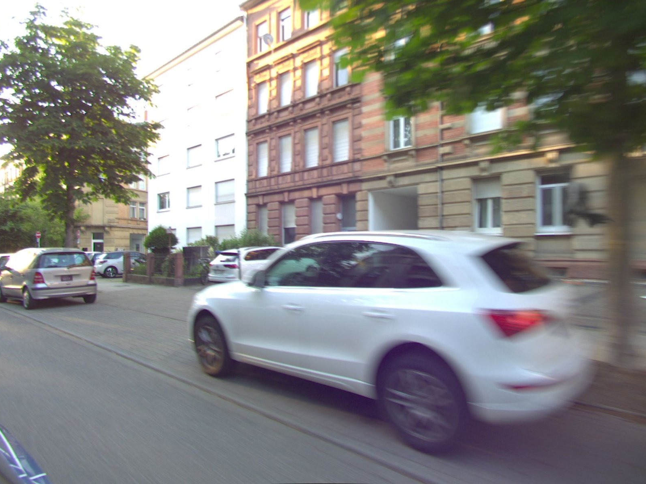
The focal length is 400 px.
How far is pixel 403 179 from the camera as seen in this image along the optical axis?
1675cm

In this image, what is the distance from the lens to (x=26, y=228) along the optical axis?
123 ft

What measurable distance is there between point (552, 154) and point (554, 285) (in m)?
11.7

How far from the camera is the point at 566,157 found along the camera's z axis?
1275 centimetres

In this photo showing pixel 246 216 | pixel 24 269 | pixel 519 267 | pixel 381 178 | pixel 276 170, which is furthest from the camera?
pixel 246 216

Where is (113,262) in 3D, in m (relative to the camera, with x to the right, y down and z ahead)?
(-11.55, 1.08, 22.28)

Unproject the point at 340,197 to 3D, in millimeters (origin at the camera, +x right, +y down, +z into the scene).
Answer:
(854, -2087, 19545)

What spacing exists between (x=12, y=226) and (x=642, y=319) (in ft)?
147

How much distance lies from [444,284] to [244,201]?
21.9 m

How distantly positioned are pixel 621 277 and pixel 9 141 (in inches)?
645

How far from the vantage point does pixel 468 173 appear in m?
14.8

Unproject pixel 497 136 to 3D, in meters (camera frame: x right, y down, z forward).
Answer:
(2.44, -1.43, 5.60)

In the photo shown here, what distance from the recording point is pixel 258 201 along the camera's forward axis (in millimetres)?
23016

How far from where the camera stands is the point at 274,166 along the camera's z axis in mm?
22252

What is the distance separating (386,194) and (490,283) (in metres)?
16.9

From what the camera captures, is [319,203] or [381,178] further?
[319,203]

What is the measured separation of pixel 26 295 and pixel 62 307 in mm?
886

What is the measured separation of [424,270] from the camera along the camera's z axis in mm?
3137

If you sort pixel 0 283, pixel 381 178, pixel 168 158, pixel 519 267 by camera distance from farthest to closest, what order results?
pixel 168 158 → pixel 381 178 → pixel 0 283 → pixel 519 267

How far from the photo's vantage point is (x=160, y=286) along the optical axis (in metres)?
16.2

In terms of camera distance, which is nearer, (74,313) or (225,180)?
(74,313)

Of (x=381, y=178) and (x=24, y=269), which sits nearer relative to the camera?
(x=24, y=269)

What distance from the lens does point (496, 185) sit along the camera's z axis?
14483 millimetres
